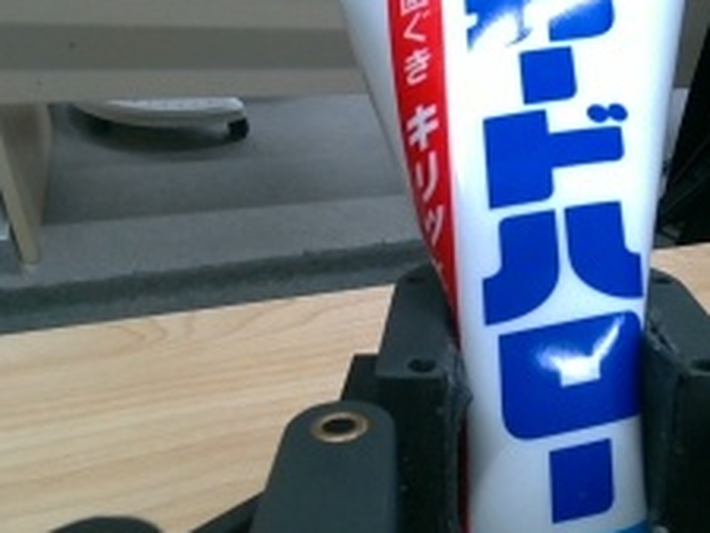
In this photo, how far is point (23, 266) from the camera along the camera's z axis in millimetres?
1341

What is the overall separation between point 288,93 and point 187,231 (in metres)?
0.360

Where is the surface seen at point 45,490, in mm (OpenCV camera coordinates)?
(-129, 96, 311)

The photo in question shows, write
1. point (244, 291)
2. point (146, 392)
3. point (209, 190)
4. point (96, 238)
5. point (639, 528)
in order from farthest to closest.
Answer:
point (209, 190) > point (96, 238) > point (244, 291) > point (146, 392) > point (639, 528)

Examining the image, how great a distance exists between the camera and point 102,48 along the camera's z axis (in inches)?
46.95

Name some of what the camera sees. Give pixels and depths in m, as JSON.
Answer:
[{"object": "tube", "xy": [547, 294], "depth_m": 0.085}]

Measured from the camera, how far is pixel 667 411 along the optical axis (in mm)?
77

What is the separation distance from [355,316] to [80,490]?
0.166m

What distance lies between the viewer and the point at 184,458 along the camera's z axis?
32.5 cm

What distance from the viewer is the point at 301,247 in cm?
144.1

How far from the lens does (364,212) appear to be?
1.562m

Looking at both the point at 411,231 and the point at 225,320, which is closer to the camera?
the point at 225,320

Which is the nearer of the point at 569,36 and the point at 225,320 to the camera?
the point at 569,36

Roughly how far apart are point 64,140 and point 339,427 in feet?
5.972

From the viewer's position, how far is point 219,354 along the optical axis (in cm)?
38.0

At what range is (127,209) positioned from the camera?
1509mm

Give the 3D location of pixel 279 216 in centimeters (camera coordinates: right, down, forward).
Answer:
(-15.6, -10.8, 153.0)

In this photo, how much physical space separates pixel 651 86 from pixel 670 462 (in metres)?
0.048
